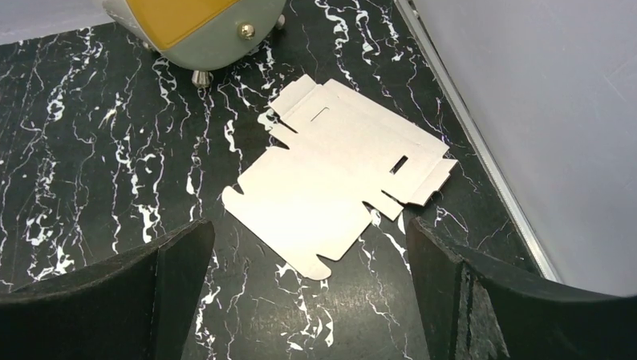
<question>Is it the case that point (530, 61) lies farther from the camera than point (160, 167)? Write 1 for yes and 0 for no.</question>
<answer>0</answer>
<question>Is point (139, 66) in front of point (426, 253), as seen from the camera? Write 1 for yes and 0 for no.</question>
<answer>0</answer>
<question>What's the range from the camera to point (365, 137)? I need it in m. Roughly is fine.</question>
<answer>0.43</answer>
